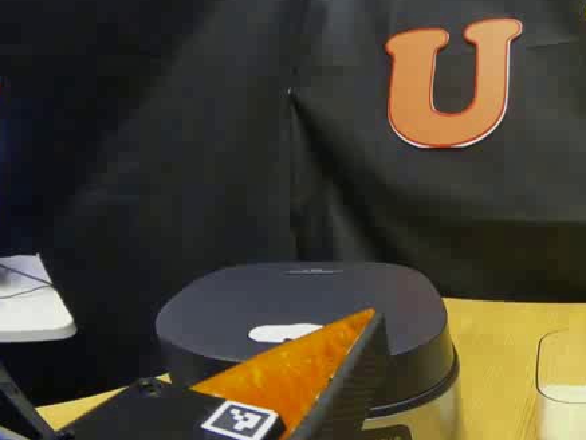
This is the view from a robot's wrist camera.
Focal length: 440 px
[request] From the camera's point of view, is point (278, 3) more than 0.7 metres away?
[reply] Yes.
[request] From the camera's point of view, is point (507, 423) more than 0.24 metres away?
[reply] Yes.
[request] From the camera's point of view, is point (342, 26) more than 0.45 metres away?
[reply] Yes.
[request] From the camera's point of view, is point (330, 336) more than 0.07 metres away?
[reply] Yes.
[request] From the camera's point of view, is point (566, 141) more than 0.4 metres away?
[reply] Yes.
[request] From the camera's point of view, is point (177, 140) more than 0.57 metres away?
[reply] Yes.
